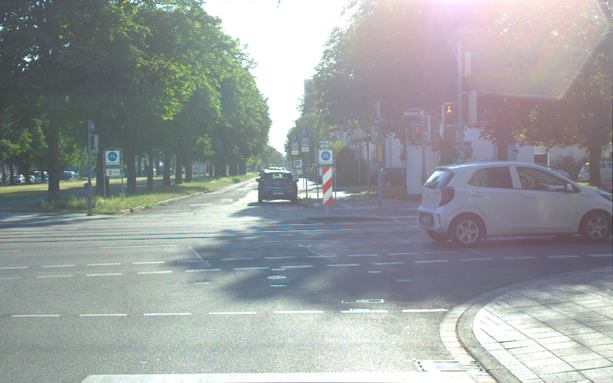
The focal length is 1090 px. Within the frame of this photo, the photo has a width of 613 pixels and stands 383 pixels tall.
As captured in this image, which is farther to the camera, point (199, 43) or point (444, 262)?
point (199, 43)

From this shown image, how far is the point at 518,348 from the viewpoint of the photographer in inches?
370

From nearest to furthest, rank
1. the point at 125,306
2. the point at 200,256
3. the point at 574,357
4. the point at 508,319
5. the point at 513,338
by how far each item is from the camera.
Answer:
the point at 574,357 → the point at 513,338 → the point at 508,319 → the point at 125,306 → the point at 200,256

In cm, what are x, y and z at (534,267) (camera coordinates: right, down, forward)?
(335, 116, 1590)

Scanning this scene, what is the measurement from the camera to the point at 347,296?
43.1 feet

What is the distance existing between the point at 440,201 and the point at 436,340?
29.3 feet

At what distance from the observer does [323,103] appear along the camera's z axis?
6126 cm

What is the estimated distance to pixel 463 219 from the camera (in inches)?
739

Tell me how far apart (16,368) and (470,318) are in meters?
4.89

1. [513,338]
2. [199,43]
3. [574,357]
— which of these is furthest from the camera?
[199,43]

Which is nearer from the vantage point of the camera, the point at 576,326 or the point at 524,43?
the point at 576,326

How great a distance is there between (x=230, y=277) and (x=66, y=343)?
5.48 m

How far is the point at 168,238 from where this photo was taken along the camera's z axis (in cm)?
2151

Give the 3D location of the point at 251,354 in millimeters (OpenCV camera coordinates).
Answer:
(-440, 1379, 9119)

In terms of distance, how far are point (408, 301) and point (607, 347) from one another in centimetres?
382

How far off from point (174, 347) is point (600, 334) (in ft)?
12.3

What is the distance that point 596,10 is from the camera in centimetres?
3782

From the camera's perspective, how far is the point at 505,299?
41.5 ft

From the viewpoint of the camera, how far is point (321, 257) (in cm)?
1766

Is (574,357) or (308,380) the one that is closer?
(308,380)

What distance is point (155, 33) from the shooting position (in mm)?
50440

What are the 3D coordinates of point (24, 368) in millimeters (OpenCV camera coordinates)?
(-2157, 1383, 8436)

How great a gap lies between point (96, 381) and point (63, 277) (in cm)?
790
